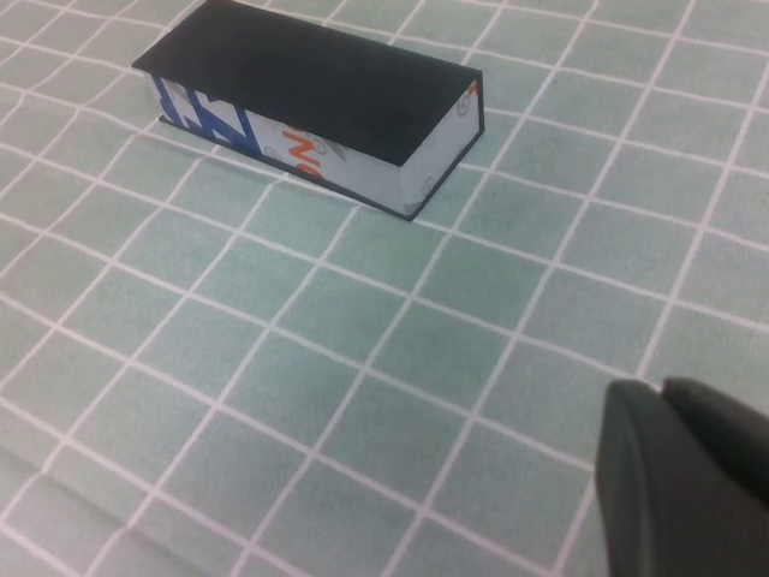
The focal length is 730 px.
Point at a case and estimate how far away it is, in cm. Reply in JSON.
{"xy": [306, 78], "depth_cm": 36.2}
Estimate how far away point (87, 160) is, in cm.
41.0
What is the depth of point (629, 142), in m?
0.355
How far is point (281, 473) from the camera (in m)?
0.282
